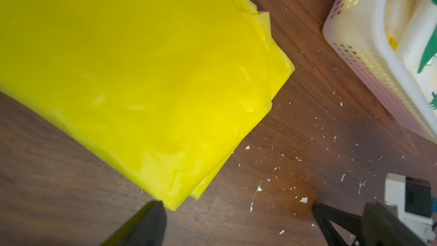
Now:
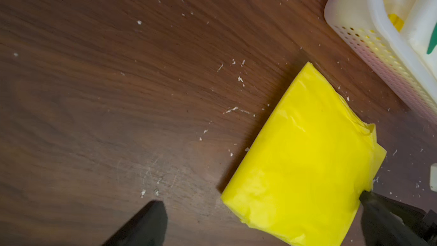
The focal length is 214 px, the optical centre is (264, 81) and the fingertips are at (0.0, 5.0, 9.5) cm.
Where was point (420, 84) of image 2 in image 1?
[409, 99]
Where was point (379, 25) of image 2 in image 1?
[380, 47]
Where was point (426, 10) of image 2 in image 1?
[418, 35]
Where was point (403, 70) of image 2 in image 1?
[395, 86]
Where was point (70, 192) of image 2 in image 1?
[66, 183]
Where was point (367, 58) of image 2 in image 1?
[360, 73]
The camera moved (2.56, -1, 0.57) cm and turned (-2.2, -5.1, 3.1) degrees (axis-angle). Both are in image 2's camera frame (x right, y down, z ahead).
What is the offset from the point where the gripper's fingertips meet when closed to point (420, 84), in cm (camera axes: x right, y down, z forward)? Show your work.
In image 1: (409, 99)
Lens distortion: small
With the camera's turn undone = (409, 99) rotated by (2.2, 5.1, -3.1) degrees = (439, 83)
Shift in x = 439 - 420 = 19 px
Pixels from centre = 439 - 264 = 175 px
Depth = (focal length * move right - pixels from centre * move ahead) / shift = (214 * 2.56 - 175 * 0.57) / 19 = (547.84 - 99.75) / 19 = 448.09 / 19 = 23.6 cm
Right of the camera = (x - centre x) * depth / focal length = (420 - 264) * 23.6 / 214 = 17.2 cm
Down from the camera = (y - centre y) * depth / focal length = (84 - 81) * 23.6 / 214 = 0.3 cm
From the fingertips = (right, down, depth) - fingertips = (17.2, 0.3, 23.6) - (0.0, 5.0, 9.5) = (17.2, -4.7, 14.1) cm
Would closing now pinch that exact spot? no
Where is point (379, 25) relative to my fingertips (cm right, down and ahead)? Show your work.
In image 1: (380, 47)
Lens distortion: small
With the camera's turn undone = (380, 47) rotated by (2.2, 5.1, -3.1) degrees = (405, 29)
Shift in x = 405 - 379 = 26 px
Pixels from centre = 405 - 264 = 141 px
Depth = (focal length * move right - pixels from centre * move ahead) / shift = (214 * 2.56 - 141 * 0.57) / 26 = (547.84 - 80.37) / 26 = 467.47 / 26 = 18.0 cm
Right of the camera: about 9.7 cm
Down from the camera: about -4.4 cm
From the fingertips = (right, down, depth) - fingertips = (9.7, -4.4, 18.0) - (0.0, 5.0, 9.5) = (9.7, -9.4, 8.5) cm
Would closing now pinch that exact spot? no
